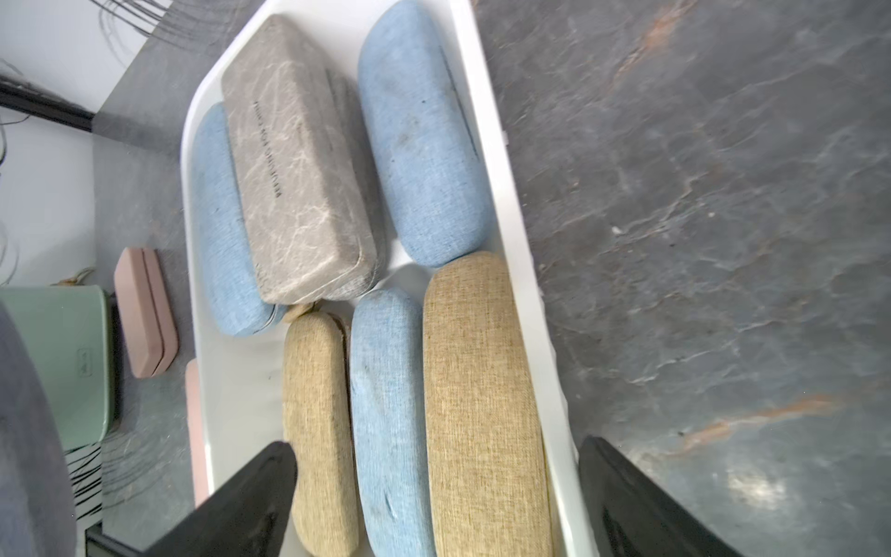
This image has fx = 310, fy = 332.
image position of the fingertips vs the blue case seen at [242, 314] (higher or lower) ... lower
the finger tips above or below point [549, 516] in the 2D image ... above
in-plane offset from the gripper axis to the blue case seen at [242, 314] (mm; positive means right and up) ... -126, -21
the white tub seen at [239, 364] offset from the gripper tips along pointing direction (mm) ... 128
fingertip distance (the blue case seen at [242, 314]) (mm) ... 166
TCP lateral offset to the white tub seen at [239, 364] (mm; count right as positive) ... -157
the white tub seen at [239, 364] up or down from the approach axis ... down
